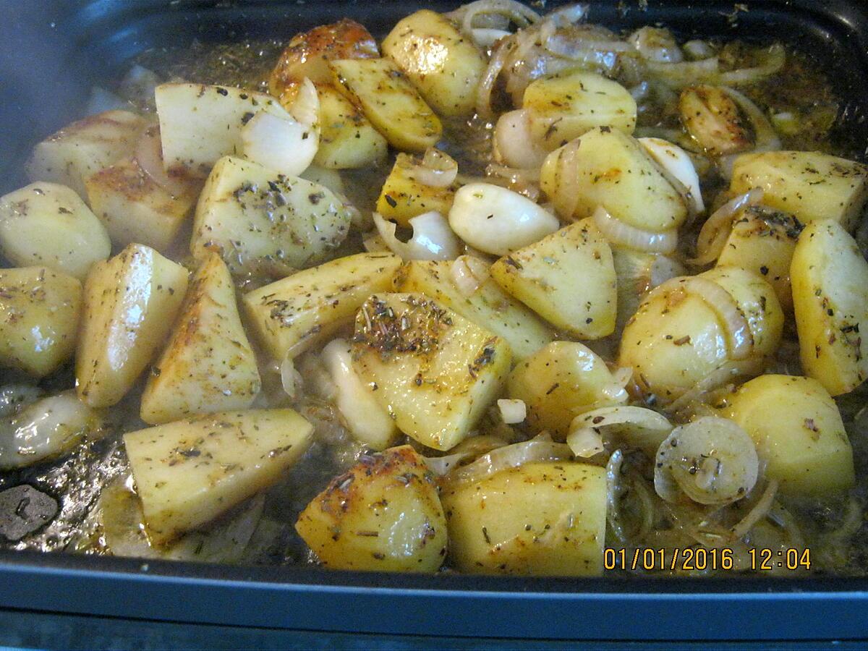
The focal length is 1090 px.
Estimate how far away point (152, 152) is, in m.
0.45
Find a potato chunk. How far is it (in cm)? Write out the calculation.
Location: (210, 464)
Endpoints: (139, 494), (309, 424)
Span in pixels = sqrt((309 - 139)**2 + (494 - 424)**2) = 184 px
Actual span ~ 6.1 cm
Distance from the camera = focal length * actual span / span in pixels = 1090 * 6.1 / 184 = 36.1 cm
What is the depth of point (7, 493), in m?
0.38
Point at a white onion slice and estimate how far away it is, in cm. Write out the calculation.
Location: (422, 238)
Endpoints: (377, 229), (459, 244)
Span in pixels = sqrt((459 - 377)**2 + (244 - 229)**2) = 83 px
Actual span ~ 3.3 cm
Distance from the camera = focal length * actual span / span in pixels = 1090 * 3.3 / 83 = 43.3 cm
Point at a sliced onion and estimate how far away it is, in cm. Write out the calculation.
Location: (511, 458)
Endpoints: (446, 477), (565, 443)
Span in pixels = sqrt((565 - 446)**2 + (477 - 443)**2) = 124 px
Actual span ~ 4.1 cm
Distance from the camera = focal length * actual span / span in pixels = 1090 * 4.1 / 124 = 36.0 cm
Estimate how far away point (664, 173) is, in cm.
43.5
